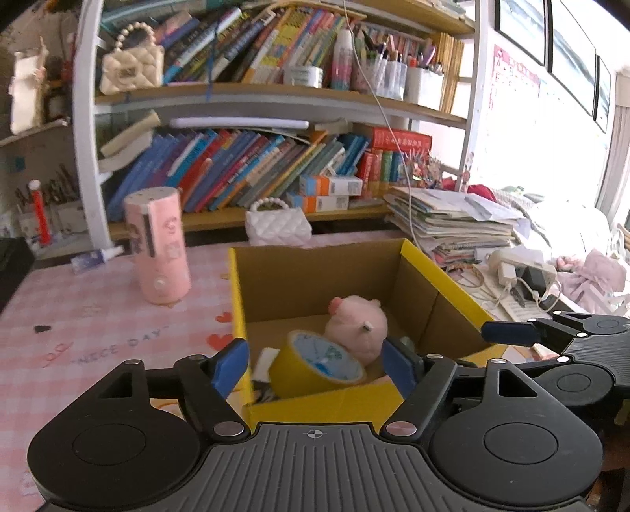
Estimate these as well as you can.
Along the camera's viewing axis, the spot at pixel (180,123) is 0.482 m out.
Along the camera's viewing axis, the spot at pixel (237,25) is 0.439 m out.
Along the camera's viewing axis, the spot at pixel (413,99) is 0.586 m out.
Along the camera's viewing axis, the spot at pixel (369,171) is 0.761 m out.
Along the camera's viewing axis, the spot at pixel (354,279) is 0.405 m out.
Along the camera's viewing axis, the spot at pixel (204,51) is 0.440 m out.
